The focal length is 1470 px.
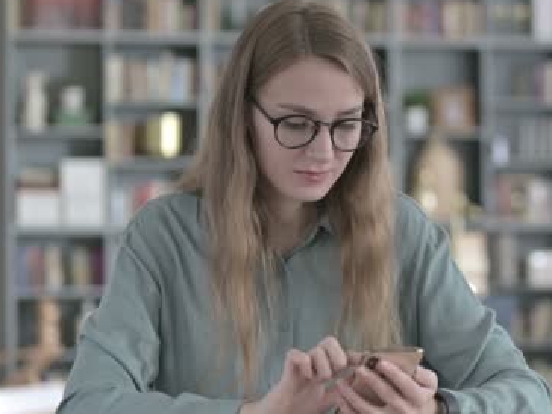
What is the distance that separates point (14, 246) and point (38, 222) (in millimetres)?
178

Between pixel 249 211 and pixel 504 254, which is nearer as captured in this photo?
pixel 249 211

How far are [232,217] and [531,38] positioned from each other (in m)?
6.34

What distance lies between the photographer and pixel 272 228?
2.27 meters

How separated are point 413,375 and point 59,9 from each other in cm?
622

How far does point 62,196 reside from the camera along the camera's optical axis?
7760mm

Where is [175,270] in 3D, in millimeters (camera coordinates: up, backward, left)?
(-94, -2194, 149)

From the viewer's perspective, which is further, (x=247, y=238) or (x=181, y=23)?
(x=181, y=23)

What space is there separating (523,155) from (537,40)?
0.65 meters

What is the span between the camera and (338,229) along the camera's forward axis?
2250 millimetres

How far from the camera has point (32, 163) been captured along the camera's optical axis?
7.91 meters

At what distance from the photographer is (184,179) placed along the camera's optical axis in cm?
230

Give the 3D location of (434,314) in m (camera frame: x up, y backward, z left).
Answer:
(-0.16, -2.23, -0.24)

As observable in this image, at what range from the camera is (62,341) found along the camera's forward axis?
7862 millimetres

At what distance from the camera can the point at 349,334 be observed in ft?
7.27

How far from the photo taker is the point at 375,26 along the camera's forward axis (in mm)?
8068

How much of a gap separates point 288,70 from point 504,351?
1.74ft

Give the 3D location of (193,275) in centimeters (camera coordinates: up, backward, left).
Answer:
(-10, -219, 12)

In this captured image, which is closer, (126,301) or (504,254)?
(126,301)

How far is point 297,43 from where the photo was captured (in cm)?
214

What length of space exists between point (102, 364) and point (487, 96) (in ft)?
20.7
